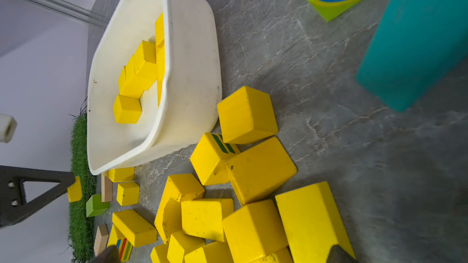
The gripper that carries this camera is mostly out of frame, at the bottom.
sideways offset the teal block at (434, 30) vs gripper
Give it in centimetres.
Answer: 7.8 cm to the right
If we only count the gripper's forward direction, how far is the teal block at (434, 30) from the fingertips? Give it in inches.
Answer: Approx. 1.0 in
